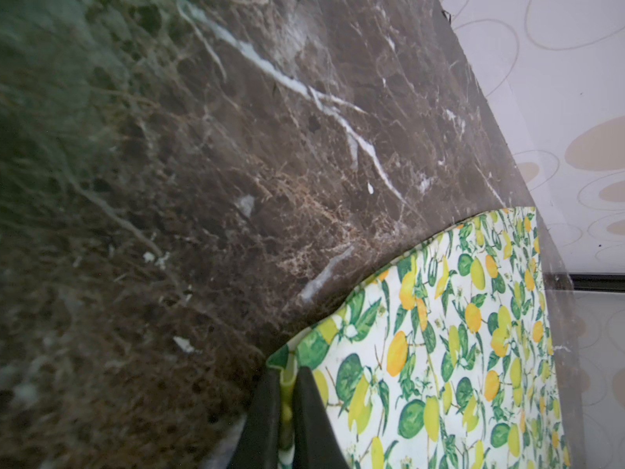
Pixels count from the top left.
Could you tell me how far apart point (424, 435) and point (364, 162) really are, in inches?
6.0 inches.
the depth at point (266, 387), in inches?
3.2 inches.
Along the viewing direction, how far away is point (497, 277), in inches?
10.7 inches.
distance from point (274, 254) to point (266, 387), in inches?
1.8 inches.
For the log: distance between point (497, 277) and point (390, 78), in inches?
8.1 inches.
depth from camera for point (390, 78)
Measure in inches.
7.2 inches.
